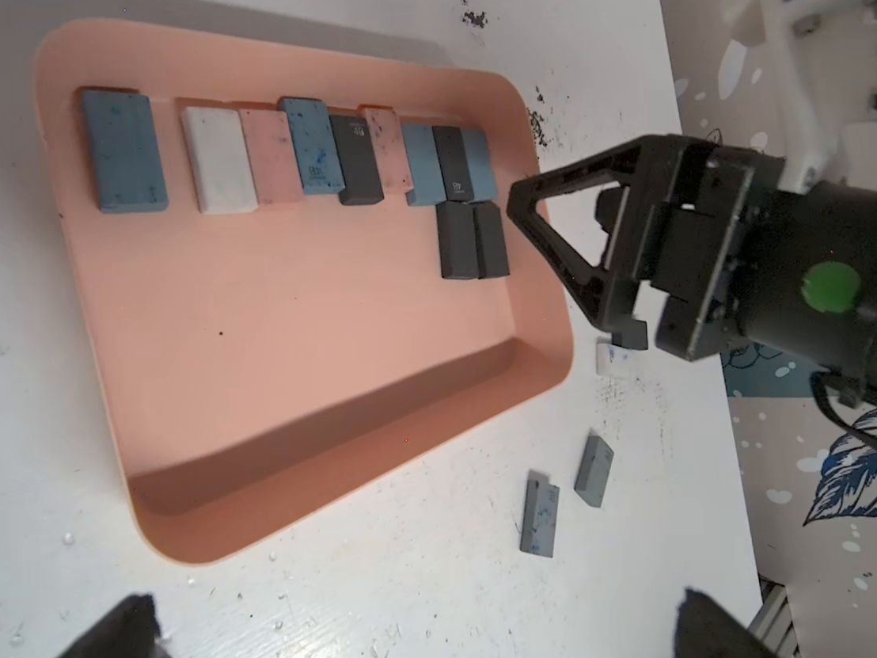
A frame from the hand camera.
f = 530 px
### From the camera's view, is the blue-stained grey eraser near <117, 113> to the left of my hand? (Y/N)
Y

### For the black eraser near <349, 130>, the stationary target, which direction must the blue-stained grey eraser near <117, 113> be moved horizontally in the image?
right

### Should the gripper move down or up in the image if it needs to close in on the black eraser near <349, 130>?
up

